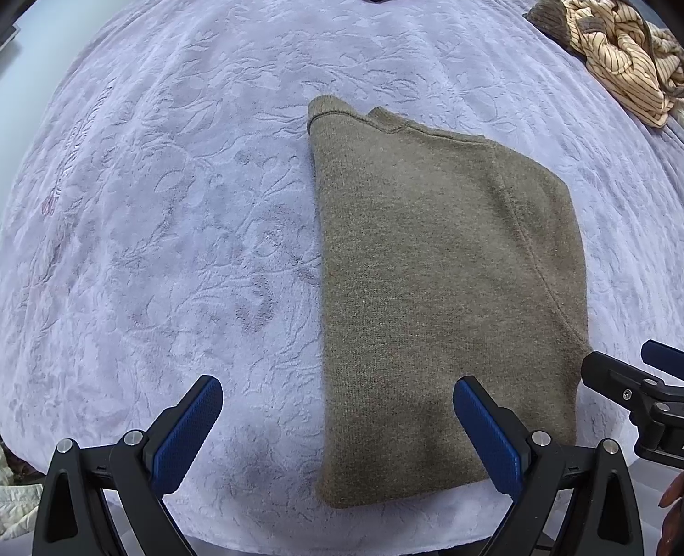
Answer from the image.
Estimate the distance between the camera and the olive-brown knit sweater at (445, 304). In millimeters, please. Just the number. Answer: 167
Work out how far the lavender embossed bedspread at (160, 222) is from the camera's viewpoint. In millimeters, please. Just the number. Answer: 204
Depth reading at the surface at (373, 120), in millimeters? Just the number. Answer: 217
